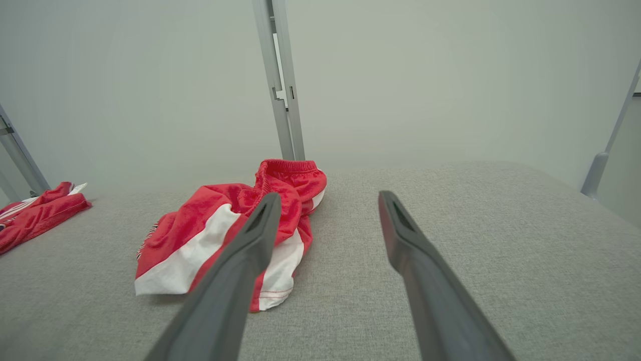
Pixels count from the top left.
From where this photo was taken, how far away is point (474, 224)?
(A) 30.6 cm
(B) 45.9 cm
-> A
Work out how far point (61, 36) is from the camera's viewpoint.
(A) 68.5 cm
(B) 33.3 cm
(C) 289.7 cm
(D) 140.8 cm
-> A
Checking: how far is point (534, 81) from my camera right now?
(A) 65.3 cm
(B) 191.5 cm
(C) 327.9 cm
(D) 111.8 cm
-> A
